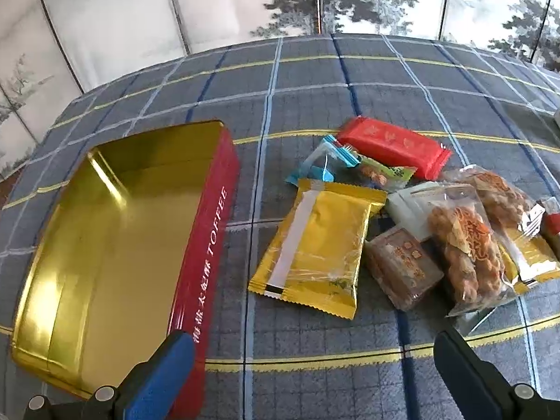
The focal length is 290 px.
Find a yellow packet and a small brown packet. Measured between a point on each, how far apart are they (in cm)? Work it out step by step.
Yellow packet: pixel (310, 265), depth ≈ 19.0 cm
Small brown packet: pixel (397, 261), depth ≈ 17.9 cm
Gap across the image ≈ 5.7 cm
Depth gap = 19.0 - 17.9 = 1.1 cm
Straight-line distance = √(gap across the image² + depth gap²) = √(5.7² + 1.1²) = 5.8 cm
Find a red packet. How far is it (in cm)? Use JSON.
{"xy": [392, 145], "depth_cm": 24.4}
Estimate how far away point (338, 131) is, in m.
0.281
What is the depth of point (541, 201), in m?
0.188
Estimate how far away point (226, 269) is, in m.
0.207
